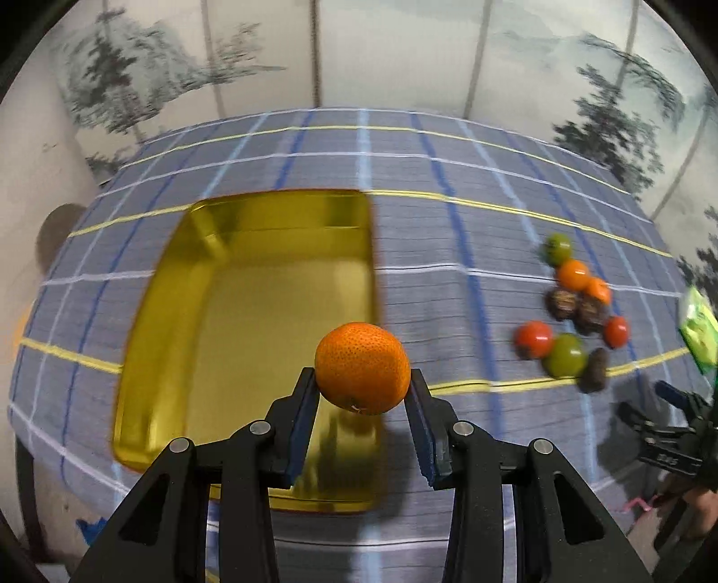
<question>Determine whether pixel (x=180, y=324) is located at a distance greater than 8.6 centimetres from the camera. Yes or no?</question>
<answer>Yes.</answer>
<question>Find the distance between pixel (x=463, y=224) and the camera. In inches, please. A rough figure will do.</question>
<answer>11 inches.</answer>
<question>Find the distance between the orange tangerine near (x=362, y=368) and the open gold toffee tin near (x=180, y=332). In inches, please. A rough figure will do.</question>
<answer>7 inches.</answer>
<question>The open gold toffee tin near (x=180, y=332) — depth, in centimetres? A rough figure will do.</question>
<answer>20 centimetres.</answer>
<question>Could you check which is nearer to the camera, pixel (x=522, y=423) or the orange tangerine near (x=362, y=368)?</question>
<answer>The orange tangerine near (x=362, y=368).</answer>
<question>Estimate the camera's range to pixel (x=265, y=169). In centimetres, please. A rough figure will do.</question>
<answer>33 centimetres.</answer>
